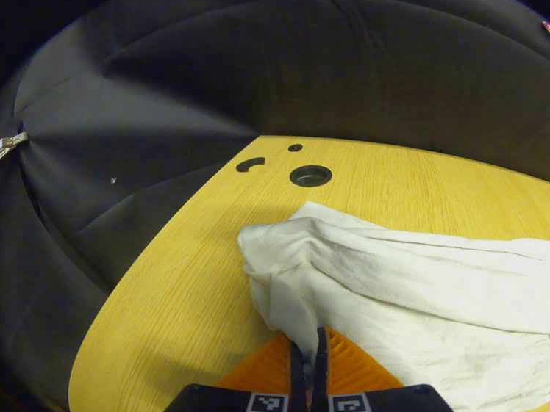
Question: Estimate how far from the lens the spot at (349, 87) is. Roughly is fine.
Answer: 27 centimetres

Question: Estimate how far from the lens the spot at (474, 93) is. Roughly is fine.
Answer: 18 centimetres

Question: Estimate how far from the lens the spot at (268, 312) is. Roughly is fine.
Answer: 14 centimetres

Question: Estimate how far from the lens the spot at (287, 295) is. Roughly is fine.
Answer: 14 centimetres

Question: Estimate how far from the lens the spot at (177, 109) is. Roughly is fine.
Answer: 36 centimetres

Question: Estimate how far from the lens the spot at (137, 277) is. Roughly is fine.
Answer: 19 centimetres

